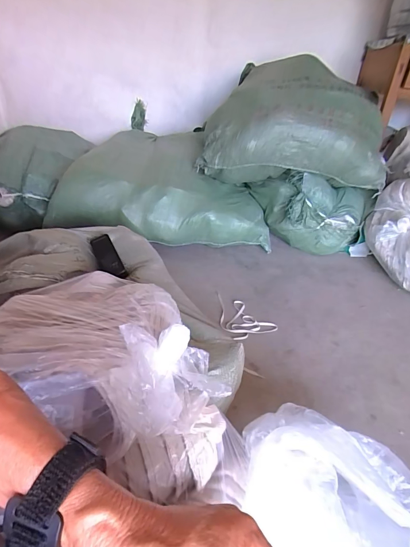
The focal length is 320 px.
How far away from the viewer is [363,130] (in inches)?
48.09

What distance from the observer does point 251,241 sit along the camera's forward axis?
1.417m

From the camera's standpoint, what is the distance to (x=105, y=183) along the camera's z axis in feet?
4.159

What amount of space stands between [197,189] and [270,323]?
66.7cm

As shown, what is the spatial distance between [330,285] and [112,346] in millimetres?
988

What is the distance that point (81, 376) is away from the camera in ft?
1.292

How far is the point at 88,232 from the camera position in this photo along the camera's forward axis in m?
0.922

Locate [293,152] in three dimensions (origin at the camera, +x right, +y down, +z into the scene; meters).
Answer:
(0.350, -0.476, 1.260)

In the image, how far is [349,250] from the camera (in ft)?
4.702

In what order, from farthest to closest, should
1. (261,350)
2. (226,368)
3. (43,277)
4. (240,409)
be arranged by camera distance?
1. (261,350)
2. (240,409)
3. (43,277)
4. (226,368)

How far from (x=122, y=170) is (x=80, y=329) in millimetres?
1178

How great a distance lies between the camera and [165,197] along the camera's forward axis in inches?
49.73

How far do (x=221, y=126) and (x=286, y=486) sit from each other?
124.1 cm

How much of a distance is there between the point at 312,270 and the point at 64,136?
152.8cm

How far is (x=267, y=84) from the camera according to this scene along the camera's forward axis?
1.363 m

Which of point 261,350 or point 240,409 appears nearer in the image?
point 240,409

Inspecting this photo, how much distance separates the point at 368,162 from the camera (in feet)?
4.208

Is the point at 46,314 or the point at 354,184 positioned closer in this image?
the point at 46,314

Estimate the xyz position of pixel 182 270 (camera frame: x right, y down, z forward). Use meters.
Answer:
(-0.087, -0.012, 1.263)

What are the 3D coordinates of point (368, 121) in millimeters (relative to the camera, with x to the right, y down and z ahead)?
(623, -577, 1215)

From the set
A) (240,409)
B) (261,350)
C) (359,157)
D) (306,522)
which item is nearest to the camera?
(306,522)

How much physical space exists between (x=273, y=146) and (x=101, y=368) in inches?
44.56
